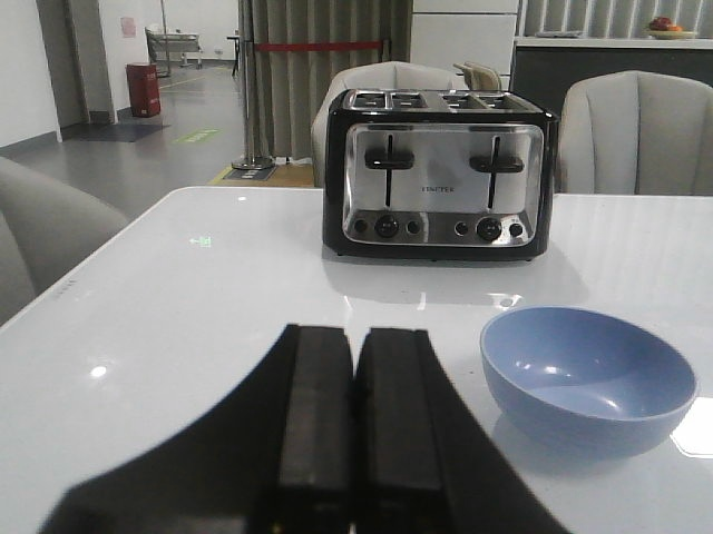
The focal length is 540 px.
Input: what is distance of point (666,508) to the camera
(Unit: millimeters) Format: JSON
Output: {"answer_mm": 320}
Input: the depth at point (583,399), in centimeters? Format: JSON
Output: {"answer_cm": 41.1}
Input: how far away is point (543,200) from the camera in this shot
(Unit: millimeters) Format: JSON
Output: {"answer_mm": 621}
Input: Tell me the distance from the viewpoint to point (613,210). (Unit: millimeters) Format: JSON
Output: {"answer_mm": 847}
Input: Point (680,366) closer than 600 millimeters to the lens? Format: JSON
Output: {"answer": true}
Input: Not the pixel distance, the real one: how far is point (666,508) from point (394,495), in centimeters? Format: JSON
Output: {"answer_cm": 33.0}
